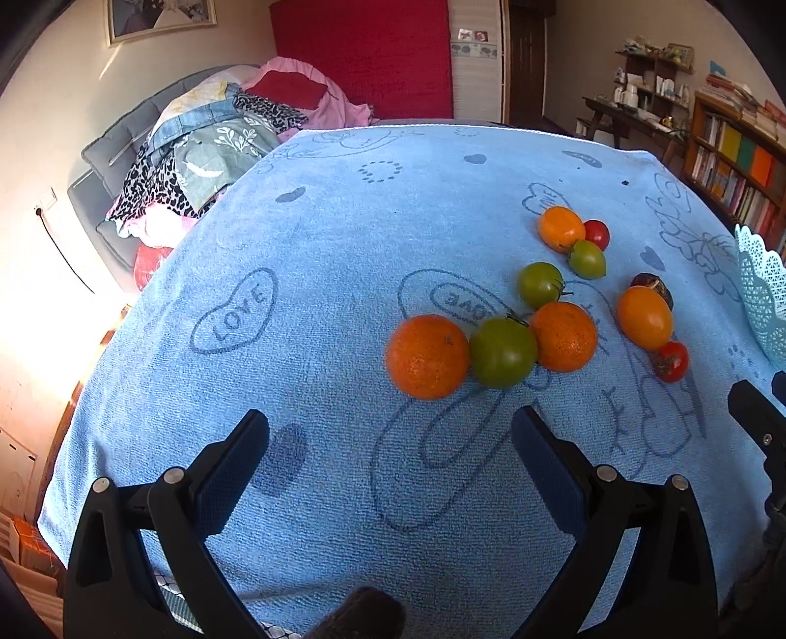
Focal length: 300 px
Given the location of the green tomato at (503, 349), the move that brings the orange at (427, 358) there in camera terms is 3.6 cm to the right, 0.3 cm up and 0.6 cm forward.
To place the green tomato at (503, 349) at the blue towel at (353, 231), the robot would have to move it horizontally to the left in the image.
The answer for where the green tomato at (503, 349) is vertically in the image relative to the blue towel at (353, 231) is down.
